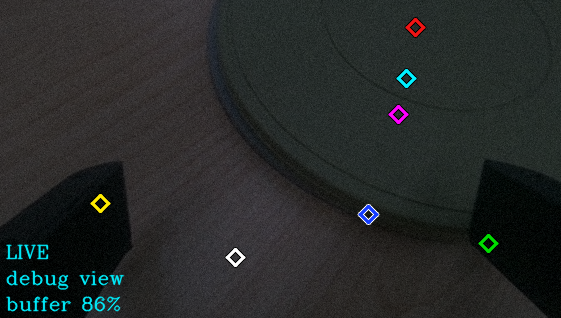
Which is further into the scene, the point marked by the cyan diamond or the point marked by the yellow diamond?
The point marked by the cyan diamond

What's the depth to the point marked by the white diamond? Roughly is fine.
11 cm

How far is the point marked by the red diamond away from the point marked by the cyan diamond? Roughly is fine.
2 cm

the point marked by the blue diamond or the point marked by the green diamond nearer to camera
The point marked by the green diamond

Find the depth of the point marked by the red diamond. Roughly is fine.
13 cm

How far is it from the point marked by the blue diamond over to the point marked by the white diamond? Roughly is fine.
4 cm

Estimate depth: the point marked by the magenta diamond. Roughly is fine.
12 cm

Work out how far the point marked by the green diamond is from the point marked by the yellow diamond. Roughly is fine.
9 cm

